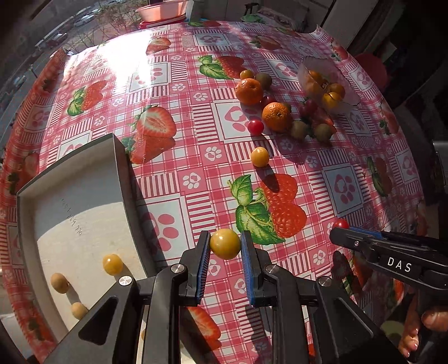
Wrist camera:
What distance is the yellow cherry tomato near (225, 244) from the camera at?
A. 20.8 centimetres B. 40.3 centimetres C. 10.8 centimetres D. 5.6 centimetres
C
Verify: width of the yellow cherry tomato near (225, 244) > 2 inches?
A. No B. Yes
A
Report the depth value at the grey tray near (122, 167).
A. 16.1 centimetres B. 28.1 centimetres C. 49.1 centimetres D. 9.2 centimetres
A
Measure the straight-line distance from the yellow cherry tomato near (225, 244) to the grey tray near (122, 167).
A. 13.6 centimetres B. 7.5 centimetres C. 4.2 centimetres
A
